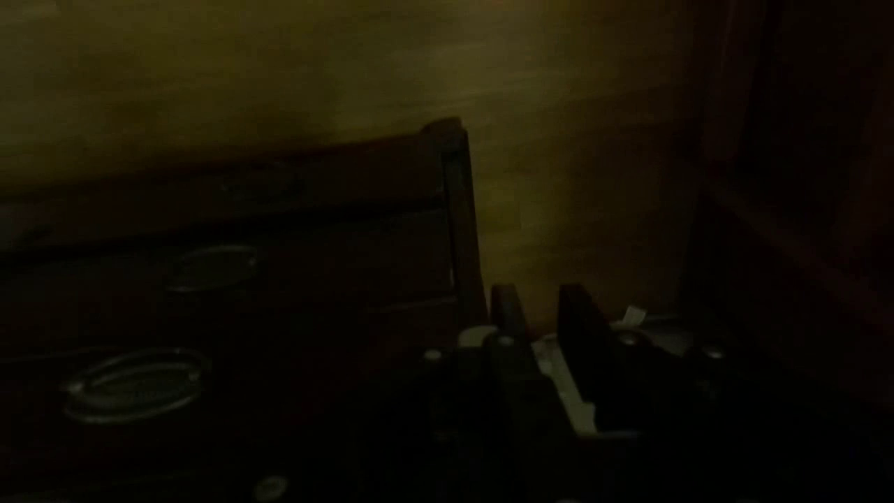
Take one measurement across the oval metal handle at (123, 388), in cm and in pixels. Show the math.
Real span ≈ 9.8 cm
Endpoints: (65, 400), (202, 373)
Span in pixels = √((202 - 65)² + (400 - 373)²) = 140 px
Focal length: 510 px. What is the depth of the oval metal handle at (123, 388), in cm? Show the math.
Depth = focal length × real span / span in pixels = 510 × 9.8 / 140 = 35.7 cm
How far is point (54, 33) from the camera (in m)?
0.790
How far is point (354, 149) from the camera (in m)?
0.763
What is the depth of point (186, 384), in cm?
36.2
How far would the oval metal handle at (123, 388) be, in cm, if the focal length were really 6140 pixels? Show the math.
Depth = focal length × real span / span in pixels = 6140 × 9.8 / 140 = 429.8 cm
